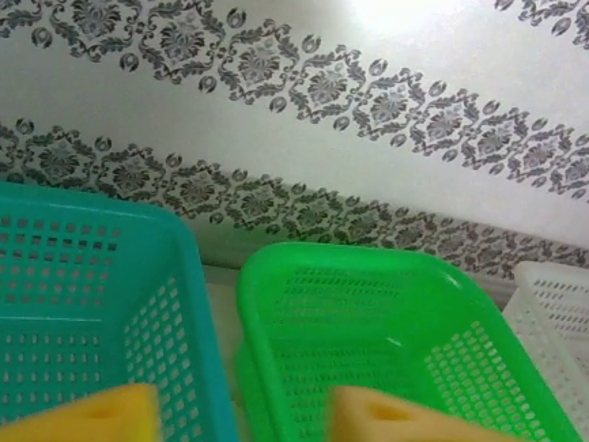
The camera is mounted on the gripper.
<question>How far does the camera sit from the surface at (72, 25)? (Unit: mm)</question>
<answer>338 mm</answer>
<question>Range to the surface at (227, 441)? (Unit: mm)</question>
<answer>291 mm</answer>
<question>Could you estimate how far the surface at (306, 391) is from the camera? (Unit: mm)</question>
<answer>466 mm</answer>
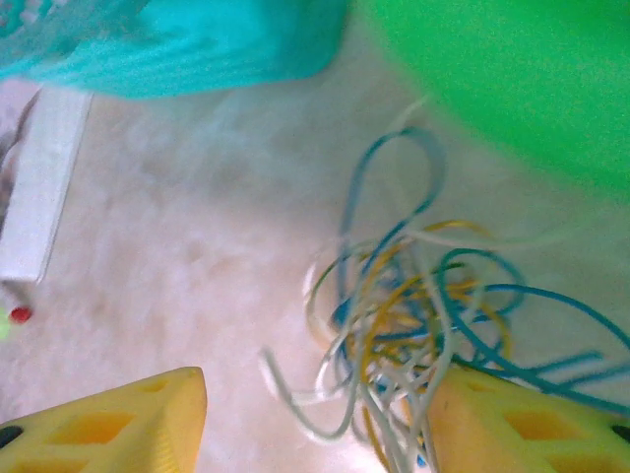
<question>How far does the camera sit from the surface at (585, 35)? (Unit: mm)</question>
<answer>116 mm</answer>
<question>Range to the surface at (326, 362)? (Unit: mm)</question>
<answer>166 mm</answer>
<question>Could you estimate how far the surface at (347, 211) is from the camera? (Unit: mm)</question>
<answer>172 mm</answer>
